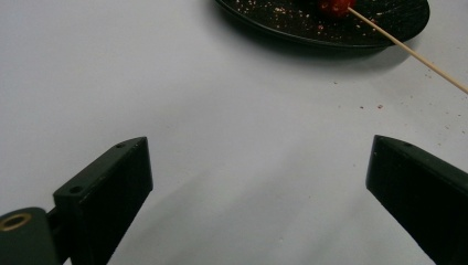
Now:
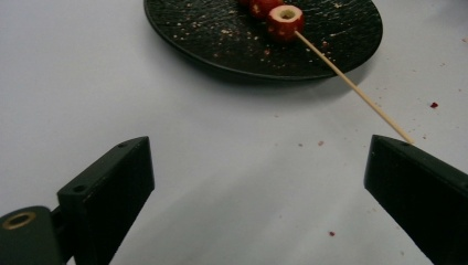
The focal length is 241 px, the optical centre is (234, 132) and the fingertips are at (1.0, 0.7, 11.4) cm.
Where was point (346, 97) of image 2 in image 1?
[398, 69]
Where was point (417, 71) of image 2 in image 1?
[461, 48]
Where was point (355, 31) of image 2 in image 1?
[401, 10]
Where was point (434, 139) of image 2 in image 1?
out of view
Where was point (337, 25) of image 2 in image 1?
[382, 6]
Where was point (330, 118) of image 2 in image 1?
[385, 86]
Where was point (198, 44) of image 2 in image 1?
[257, 18]
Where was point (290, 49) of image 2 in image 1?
[342, 25]
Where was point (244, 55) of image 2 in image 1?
[301, 29]
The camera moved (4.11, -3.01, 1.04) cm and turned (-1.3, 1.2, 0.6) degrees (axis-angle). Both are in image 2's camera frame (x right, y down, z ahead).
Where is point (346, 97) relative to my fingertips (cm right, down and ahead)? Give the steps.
Match in image 1: (398, 69)
Lens distortion: small
Without the rotation = (398, 69) rotated by (1.3, -1.2, -0.6) degrees = (391, 62)
Shift in x = 391 - 346 = 45 px
Pixels from centre = 391 - 234 = 157 px
Depth = (focal length * move right - pixels from centre * move ahead) / shift = (241 * 4.11 - 157 * 1.04) / 45 = (990.51 - 163.28) / 45 = 827.23 / 45 = 18.4 cm
Right of the camera = (x - centre x) * depth / focal length = (346 - 234) * 18.4 / 241 = 8.6 cm
Down from the camera = (y - centre y) * depth / focal length = (97 - 132) * 18.4 / 241 = -2.7 cm
From the fingertips = (right, down, depth) - fingertips = (8.6, -2.7, 18.4) - (1.0, 0.7, 11.4) = (7.6, -3.4, 7.0) cm
Would closing now pinch that exact spot? no
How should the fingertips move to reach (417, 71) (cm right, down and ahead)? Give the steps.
Match in image 1: (461, 48)
Lens distortion: small
Without the rotation = (461, 48) rotated by (1.3, -1.2, -0.6) degrees = (453, 41)
Shift in x = 453 - 417 = 36 px
Pixels from centre = 453 - 234 = 219 px
Depth = (focal length * move right - pixels from centre * move ahead) / shift = (241 * 4.11 - 219 * 1.04) / 36 = (990.51 - 227.76) / 36 = 762.75 / 36 = 21.2 cm
Right of the camera ~ 16.4 cm
Down from the camera ~ -5.5 cm
From the fingertips = (right, down, depth) - fingertips = (16.4, -5.5, 21.2) - (1.0, 0.7, 11.4) = (15.4, -6.2, 9.8) cm
Would closing now pinch that exact spot? no
